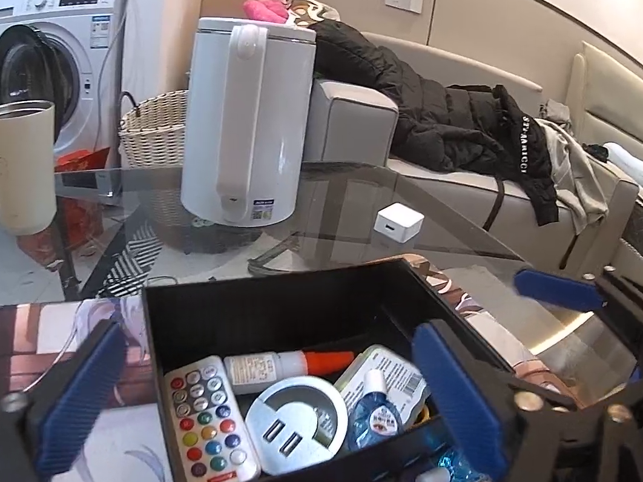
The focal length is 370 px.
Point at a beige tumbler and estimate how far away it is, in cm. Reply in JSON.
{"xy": [17, 131], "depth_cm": 27.7}
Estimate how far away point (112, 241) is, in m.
0.353
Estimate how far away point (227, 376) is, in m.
0.207
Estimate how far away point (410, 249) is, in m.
0.416
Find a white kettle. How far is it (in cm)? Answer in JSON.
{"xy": [252, 71], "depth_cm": 29.1}
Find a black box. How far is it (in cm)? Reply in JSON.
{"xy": [356, 308], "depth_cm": 25.5}
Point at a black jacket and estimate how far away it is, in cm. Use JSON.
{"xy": [457, 128], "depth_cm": 102.6}
